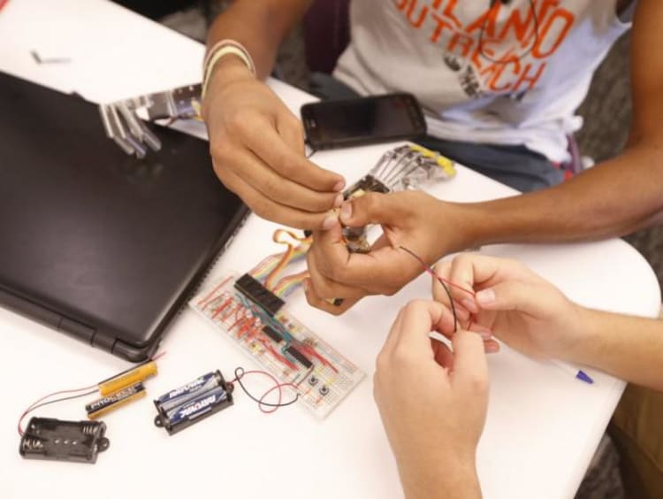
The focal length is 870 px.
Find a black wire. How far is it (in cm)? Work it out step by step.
Pixel: (438, 280)
Endpoints: (404, 246), (457, 330)
Size in the image = √((457 - 404)² + (330 - 246)²) = 99 px
Physical size ≈ 9.2 cm
Distance from the camera = focal length · physical size / size in the image = 870 · 9.2 / 99 = 80.8 cm
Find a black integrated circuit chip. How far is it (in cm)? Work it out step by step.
Pixel: (259, 294)
Endpoints: (238, 279), (279, 309)
Size in the image = √((279 - 238)² + (309 - 279)²) = 51 px
Physical size ≈ 4.8 cm
Distance from the camera = focal length · physical size / size in the image = 870 · 4.8 / 51 = 81.9 cm
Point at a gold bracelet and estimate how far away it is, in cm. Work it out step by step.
Pixel: (222, 53)
Endpoints: (202, 71), (244, 47)
Size in the image = √((244 - 202)² + (71 - 47)²) = 48 px
Physical size ≈ 5.1 cm
Distance from the camera = focal length · physical size / size in the image = 870 · 5.1 / 48 = 92.4 cm
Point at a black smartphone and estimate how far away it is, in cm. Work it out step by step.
Pixel: (362, 120)
Endpoints: (304, 126), (422, 115)
Size in the image = √((422 - 304)² + (126 - 115)²) = 119 px
Physical size ≈ 13.0 cm
Distance from the camera = focal length · physical size / size in the image = 870 · 13.0 / 119 = 95.0 cm
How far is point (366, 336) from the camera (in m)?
0.803
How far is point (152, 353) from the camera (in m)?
0.779
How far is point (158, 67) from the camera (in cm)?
99.3
